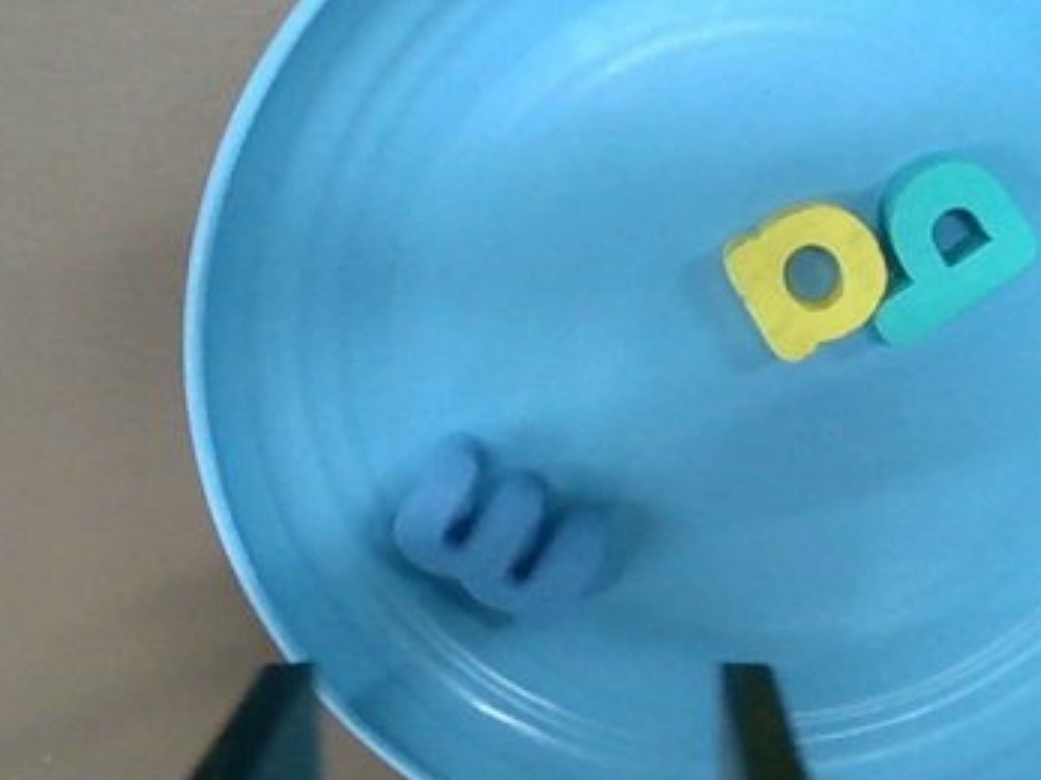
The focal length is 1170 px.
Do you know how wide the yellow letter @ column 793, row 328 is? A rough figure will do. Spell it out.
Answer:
twenty-five millimetres
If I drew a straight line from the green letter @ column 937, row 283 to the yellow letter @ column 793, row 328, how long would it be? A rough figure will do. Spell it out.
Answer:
twenty-six millimetres
